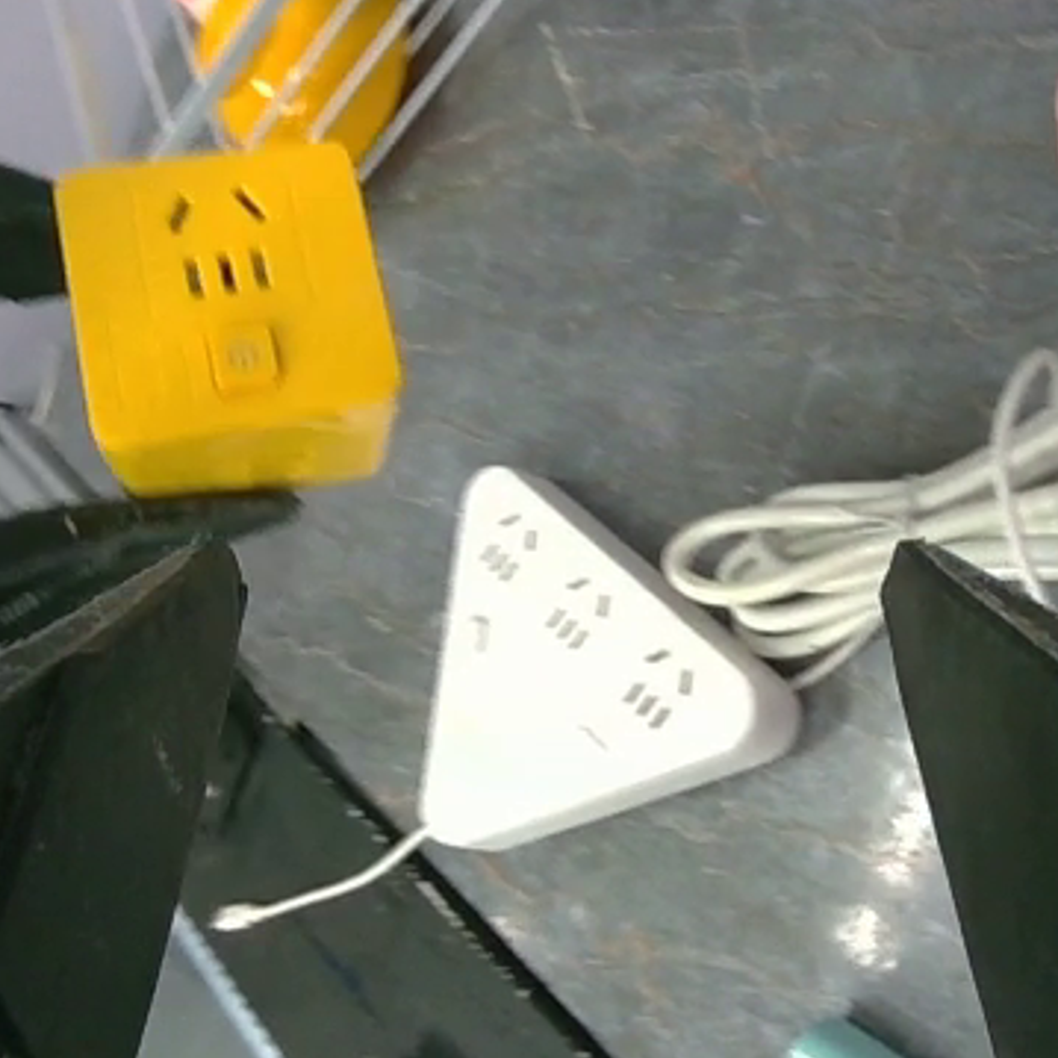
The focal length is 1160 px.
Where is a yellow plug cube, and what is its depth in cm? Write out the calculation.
Pixel: (240, 358)
Edges: (209, 156), (256, 483)
Size in pixels = sqrt((256 - 209)^2 + (483 - 156)^2) = 330 px
Physical size: about 6.8 cm
Depth = focal length * physical size / size in pixels = 1160 * 6.8 / 330 = 23.9 cm
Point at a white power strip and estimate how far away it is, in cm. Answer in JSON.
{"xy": [593, 696], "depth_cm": 37.5}
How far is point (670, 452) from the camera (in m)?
0.417
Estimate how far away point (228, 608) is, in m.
0.147
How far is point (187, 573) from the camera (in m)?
0.133
